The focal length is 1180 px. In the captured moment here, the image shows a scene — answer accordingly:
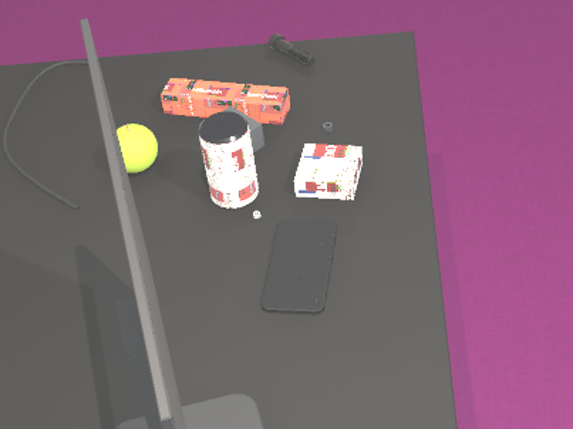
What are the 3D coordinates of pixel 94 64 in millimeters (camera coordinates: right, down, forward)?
(-180, -140, 1089)

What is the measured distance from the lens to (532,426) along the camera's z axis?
6.616ft

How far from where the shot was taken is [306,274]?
1.473 meters

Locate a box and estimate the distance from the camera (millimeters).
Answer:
(225, 97), 1715 millimeters

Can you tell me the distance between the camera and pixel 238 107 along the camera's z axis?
1710 mm

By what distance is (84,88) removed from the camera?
183.2 cm

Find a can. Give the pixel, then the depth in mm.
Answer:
(229,159), 1525 mm

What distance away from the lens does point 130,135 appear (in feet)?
5.337

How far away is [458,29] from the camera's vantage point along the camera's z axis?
288.6cm

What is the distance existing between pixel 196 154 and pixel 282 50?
258mm

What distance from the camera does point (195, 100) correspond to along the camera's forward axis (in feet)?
5.657

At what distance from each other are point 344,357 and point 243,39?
1699 mm

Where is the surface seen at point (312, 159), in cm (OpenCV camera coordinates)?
(3.5, -7.4, 160.1)

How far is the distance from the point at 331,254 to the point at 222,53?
504mm

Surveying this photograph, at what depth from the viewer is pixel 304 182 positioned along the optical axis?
1.572 meters
